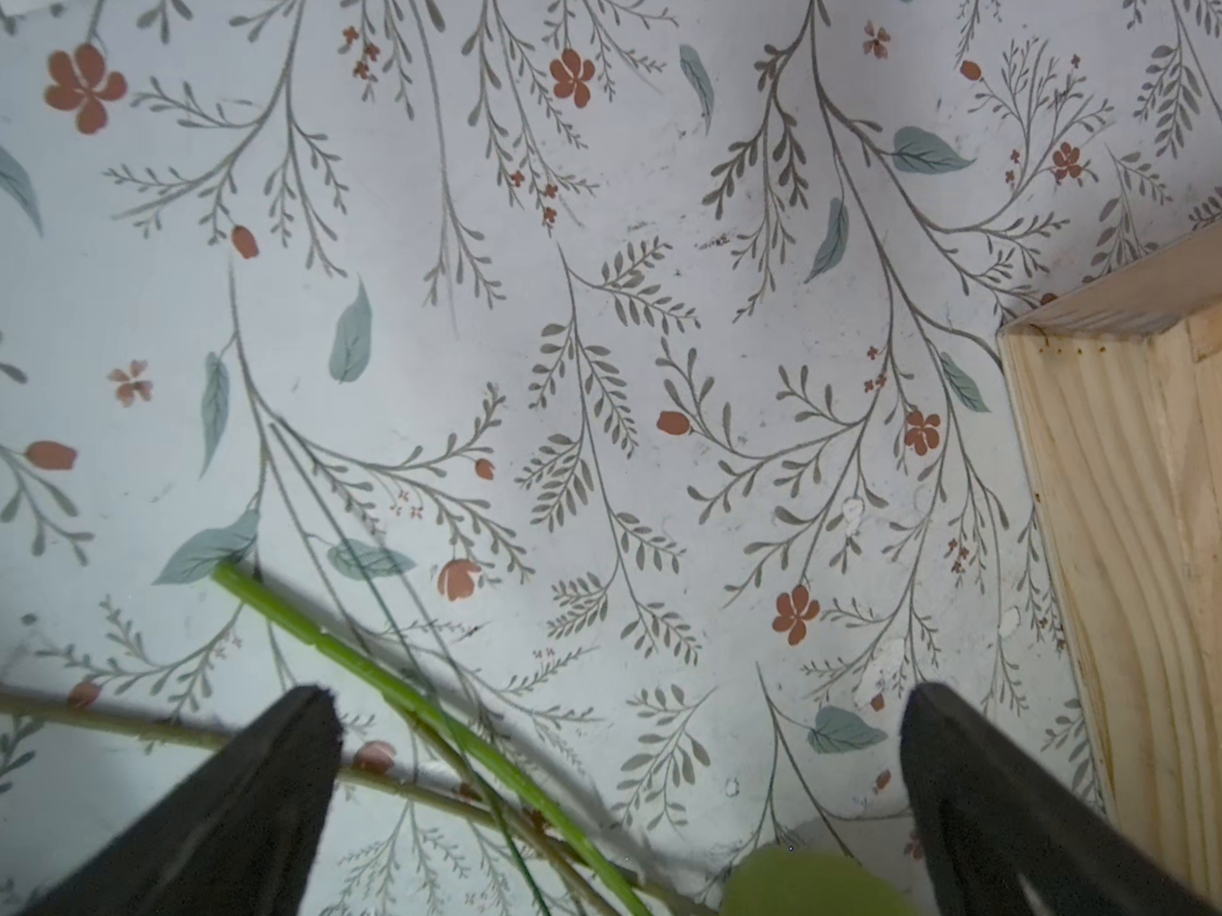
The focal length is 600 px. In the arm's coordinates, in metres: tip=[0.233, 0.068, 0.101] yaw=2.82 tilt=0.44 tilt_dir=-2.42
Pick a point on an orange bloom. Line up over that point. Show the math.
Orange bloom: pixel (78, 88)
Going straight down, the gripper lands at: (563, 517)
Error right in the picture ≈ -0.120 m
Error up in the picture ≈ 0.114 m
Picture right, in the arm's axes = (cos(yaw), sin(yaw)) = (cos(2.82), sin(2.82)) = (-0.949, 0.316)
Picture up, in the arm's axes = (-sin(yaw), cos(yaw)) = (-0.316, -0.949)
Move = error right × picture right + error up × picture up = -0.120 × (-0.949, 0.316) + 0.114 × (-0.316, -0.949) = (0.078, -0.146) m
Target = tip + move = (0.233, 0.068) + (0.078, -0.146) = (0.311, -0.078) m
Distance to move = √(0.078² + (-0.146)²) = 0.166 m
Already lined up (within 0.02 m)? 0.166 ≥ 0.02, so no
